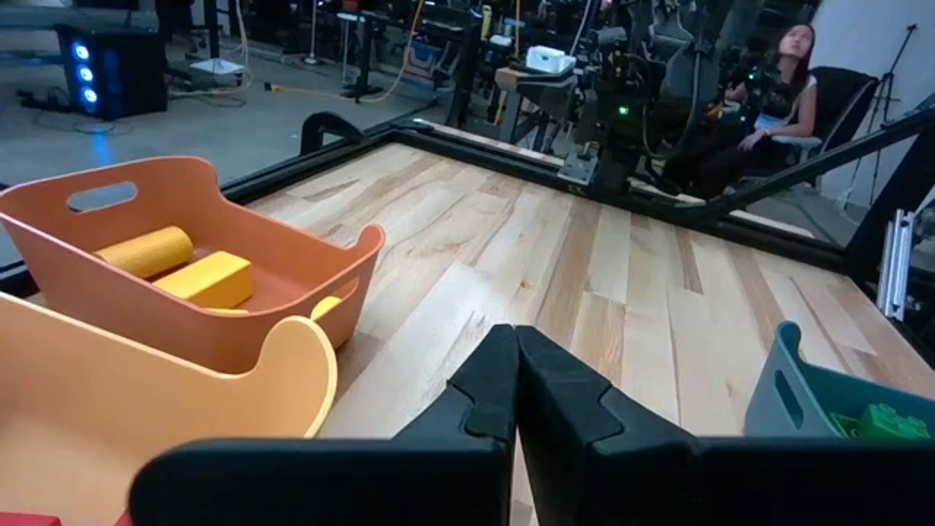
- TCP lateral offset to the small orange bin at <307, 271>: left: 14.0 cm
- fingertips to the small orange bin at <307, 271> along approach axis: 25.1 cm
